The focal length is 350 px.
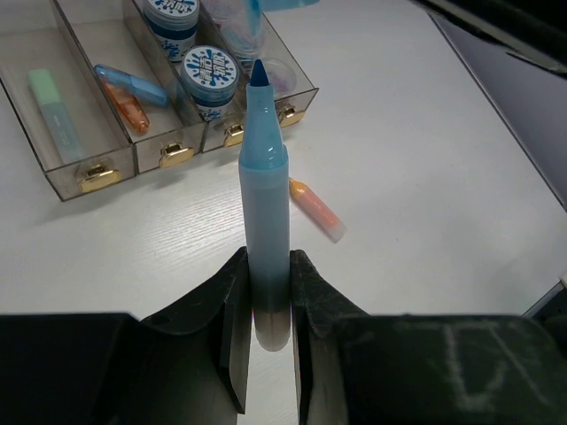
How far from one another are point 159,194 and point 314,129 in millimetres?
236

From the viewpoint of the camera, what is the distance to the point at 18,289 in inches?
12.29

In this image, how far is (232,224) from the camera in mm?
403

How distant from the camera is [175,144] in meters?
0.37

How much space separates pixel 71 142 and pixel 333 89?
368 millimetres

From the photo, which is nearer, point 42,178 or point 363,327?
point 363,327

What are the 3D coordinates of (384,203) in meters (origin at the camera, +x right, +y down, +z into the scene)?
(0.140, -0.020, 0.489)

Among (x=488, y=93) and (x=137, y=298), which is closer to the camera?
(x=137, y=298)

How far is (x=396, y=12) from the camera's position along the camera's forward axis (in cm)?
67.4

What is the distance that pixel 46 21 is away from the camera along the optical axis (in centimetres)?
40.4

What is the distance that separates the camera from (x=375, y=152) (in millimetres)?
518

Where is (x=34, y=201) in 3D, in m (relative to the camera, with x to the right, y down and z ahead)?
(-0.252, -0.016, 0.343)

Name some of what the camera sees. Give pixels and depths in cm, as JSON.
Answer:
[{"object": "green marker", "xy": [52, 101], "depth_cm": 36.6}, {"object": "orange marker", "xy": [134, 113], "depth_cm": 39.7}, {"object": "containers", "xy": [89, 173], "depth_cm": 33.0}, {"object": "uncapped blue marker", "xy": [264, 204], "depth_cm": 9.9}]

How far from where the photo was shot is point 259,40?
1.466 ft

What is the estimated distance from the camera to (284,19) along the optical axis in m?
0.56

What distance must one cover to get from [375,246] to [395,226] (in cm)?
4.9

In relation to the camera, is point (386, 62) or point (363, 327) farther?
point (386, 62)

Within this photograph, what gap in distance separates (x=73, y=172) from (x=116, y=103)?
0.398 ft
